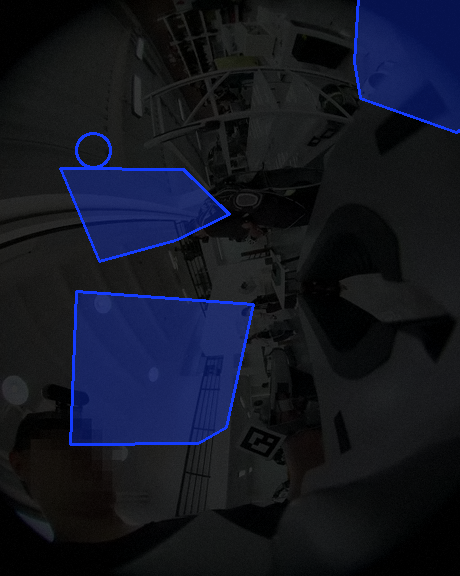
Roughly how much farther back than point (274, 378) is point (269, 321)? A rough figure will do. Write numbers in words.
four hundred thirty-six centimetres
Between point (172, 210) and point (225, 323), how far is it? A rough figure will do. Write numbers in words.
three hundred eighty-three centimetres
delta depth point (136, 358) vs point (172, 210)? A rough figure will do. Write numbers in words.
two hundred eight centimetres
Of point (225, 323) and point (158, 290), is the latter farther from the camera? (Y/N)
Y
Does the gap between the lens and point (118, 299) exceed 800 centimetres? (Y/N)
N
